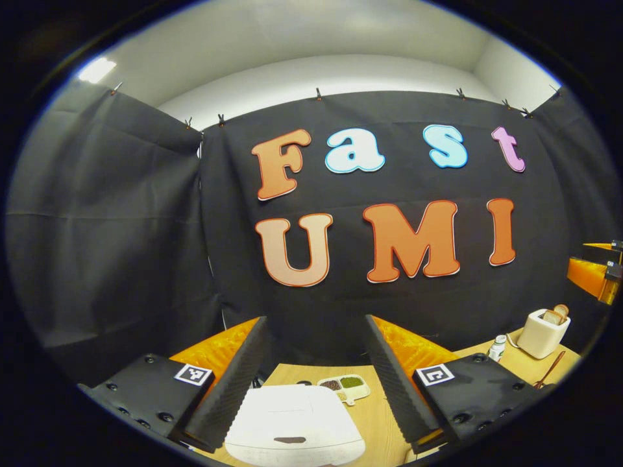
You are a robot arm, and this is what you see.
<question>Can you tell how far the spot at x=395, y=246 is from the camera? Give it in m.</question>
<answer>0.695</answer>
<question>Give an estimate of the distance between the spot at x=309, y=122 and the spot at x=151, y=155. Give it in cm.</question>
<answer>77.9</answer>
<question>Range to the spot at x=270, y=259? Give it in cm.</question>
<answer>87.7</answer>
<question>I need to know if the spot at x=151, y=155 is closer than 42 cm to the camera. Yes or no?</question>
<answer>No.</answer>
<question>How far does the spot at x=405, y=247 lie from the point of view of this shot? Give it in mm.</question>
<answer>684</answer>
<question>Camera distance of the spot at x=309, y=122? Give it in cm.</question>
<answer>86.7</answer>
